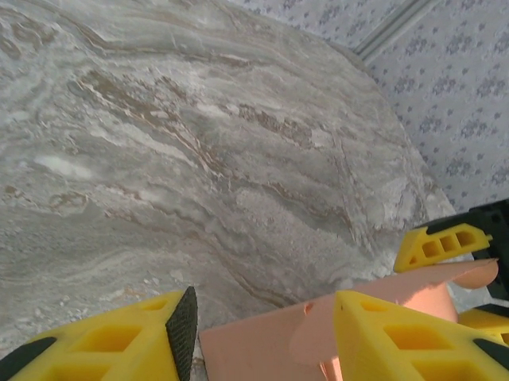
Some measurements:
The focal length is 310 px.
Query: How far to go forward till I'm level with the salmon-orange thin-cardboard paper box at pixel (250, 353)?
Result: 0.051 metres
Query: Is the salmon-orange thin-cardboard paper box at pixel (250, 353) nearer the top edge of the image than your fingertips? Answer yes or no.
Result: no
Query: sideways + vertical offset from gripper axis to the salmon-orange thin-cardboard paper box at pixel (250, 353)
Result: 0.007 metres to the left / 0.089 metres down
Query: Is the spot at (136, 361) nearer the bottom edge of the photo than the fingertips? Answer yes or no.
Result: yes
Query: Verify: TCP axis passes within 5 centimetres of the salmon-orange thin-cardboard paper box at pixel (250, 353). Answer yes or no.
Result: no
